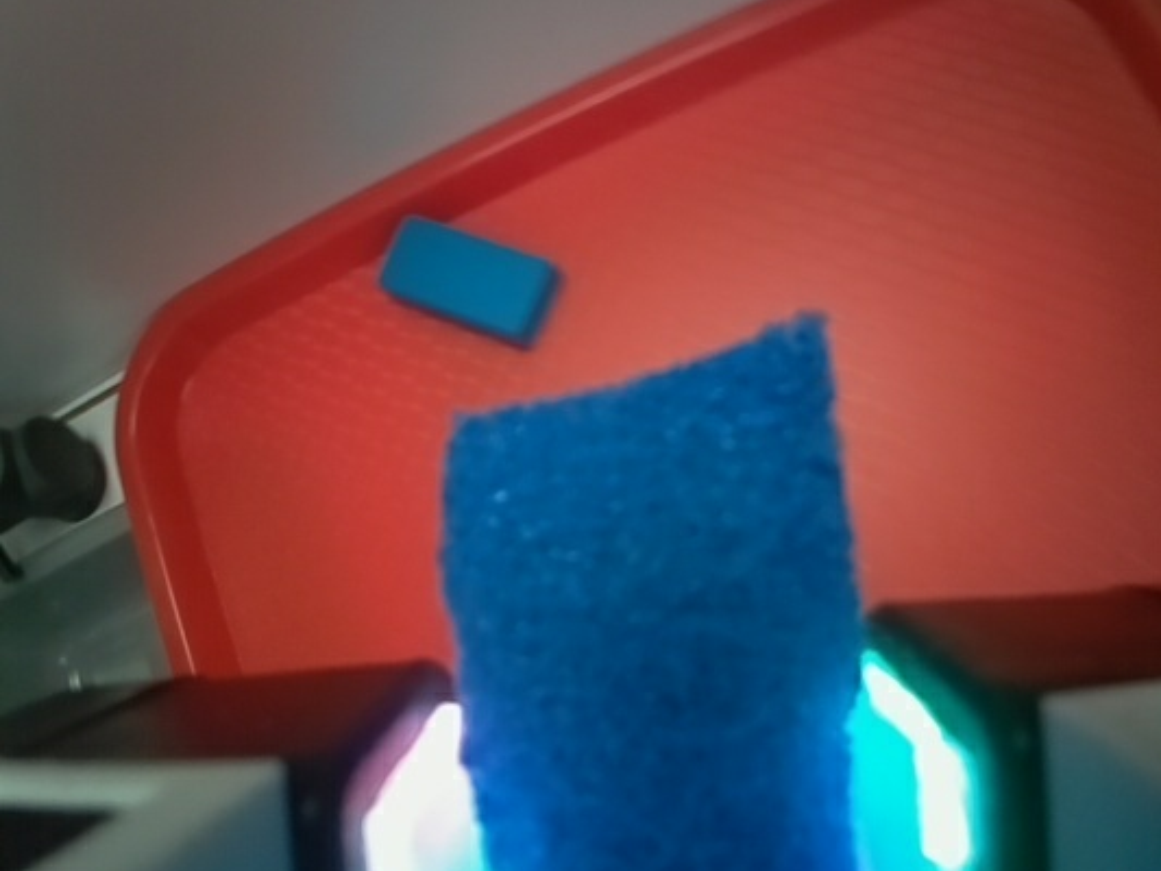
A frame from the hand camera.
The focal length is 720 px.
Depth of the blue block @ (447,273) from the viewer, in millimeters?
Roughly 249 mm from the viewpoint.
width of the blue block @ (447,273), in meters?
Maybe 0.030 m.
